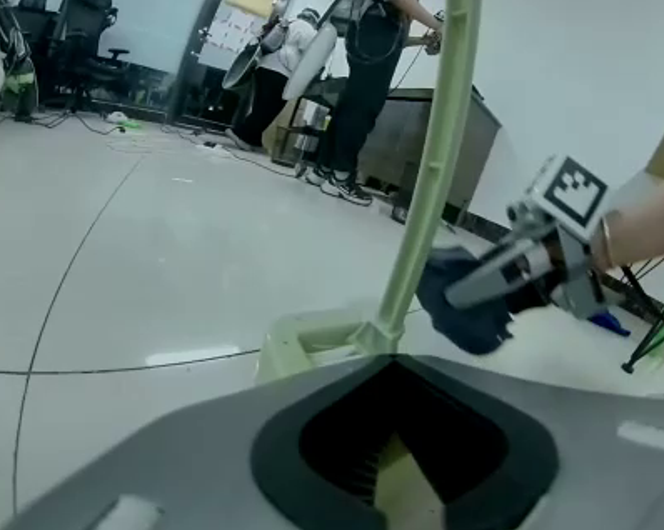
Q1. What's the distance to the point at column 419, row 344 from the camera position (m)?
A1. 0.314

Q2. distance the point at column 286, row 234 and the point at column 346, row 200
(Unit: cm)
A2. 64.6

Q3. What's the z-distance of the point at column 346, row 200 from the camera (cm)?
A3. 115.1

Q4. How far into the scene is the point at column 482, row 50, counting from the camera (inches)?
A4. 47.4

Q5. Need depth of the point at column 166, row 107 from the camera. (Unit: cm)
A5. 241.4

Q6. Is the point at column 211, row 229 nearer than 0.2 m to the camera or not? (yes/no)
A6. No

